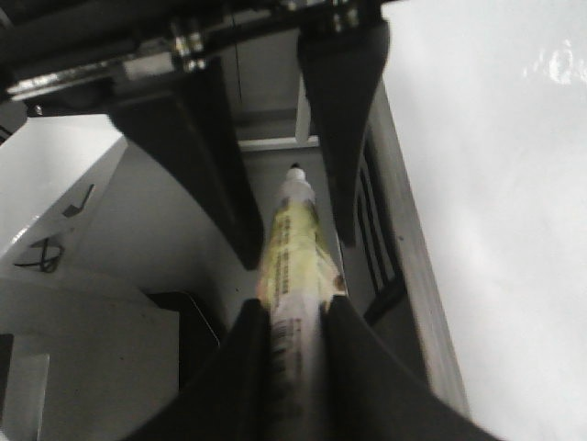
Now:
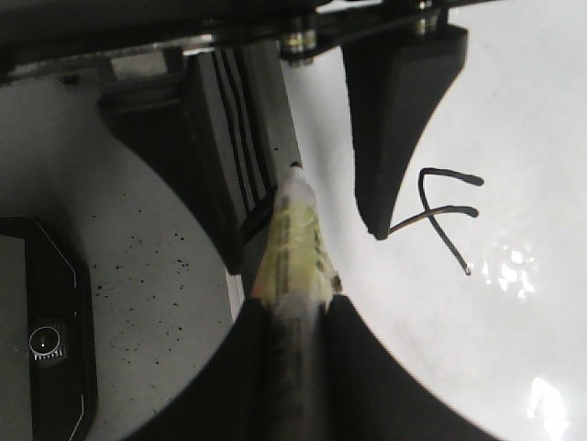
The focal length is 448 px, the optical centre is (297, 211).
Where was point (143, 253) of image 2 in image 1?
hidden
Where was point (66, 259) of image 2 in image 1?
[213, 331]
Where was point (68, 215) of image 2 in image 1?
[215, 290]
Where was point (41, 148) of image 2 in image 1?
[196, 230]
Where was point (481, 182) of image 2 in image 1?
out of view
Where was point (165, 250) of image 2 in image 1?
hidden
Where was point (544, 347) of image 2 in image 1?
out of view
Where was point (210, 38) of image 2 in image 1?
moved
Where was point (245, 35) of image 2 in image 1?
moved
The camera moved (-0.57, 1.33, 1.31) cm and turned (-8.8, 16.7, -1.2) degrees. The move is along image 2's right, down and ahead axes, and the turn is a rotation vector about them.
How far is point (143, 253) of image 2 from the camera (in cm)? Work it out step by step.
Match in image 1: hidden, so can't triangulate
Estimated depth ≈ 106.2 cm
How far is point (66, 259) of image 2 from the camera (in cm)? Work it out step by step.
Match in image 1: (213, 331)
Lens distortion: small
Without the rotation = (213, 331) rotated by (8.8, -16.7, 1.2) degrees = (68, 264)
Shift in y = 264 − 259 = 5 px, too small to triangulate
Estimated depth ≈ 95.1 cm
